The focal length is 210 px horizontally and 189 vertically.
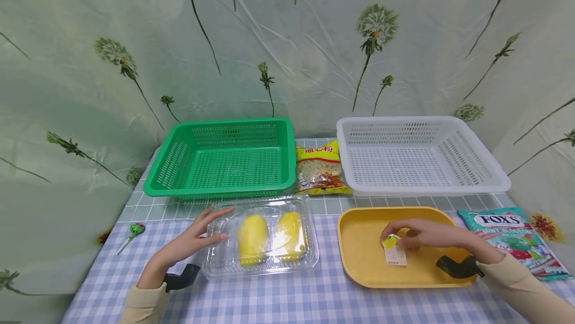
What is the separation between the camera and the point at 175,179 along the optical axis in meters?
0.563

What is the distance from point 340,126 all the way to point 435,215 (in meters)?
0.322

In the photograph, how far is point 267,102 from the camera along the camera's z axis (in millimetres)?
623

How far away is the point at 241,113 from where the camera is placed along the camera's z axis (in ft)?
2.190

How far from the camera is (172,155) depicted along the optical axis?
57.4 cm

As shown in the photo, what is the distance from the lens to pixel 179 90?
58.5 cm

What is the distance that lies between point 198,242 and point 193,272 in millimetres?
71

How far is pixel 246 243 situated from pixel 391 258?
0.307 meters

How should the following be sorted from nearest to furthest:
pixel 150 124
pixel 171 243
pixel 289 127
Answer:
pixel 171 243 < pixel 289 127 < pixel 150 124

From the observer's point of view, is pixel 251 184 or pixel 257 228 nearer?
pixel 257 228

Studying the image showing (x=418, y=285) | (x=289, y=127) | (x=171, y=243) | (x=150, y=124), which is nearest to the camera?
(x=171, y=243)

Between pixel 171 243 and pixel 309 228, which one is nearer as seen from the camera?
pixel 171 243

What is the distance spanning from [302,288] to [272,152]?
0.405m

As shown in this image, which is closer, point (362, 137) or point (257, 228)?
point (257, 228)

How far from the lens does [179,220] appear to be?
529 mm

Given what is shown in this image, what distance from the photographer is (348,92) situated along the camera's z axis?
59.6 centimetres

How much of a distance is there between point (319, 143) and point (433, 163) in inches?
13.32

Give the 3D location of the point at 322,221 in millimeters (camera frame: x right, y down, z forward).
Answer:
(79, 161, 516)

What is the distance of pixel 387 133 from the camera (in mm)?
634

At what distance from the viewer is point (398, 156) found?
2.079ft

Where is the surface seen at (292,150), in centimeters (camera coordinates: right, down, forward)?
(0.4, -3.4, 53.6)

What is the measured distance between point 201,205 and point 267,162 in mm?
224

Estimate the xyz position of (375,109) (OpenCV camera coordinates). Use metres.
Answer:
(0.252, -0.174, 0.623)
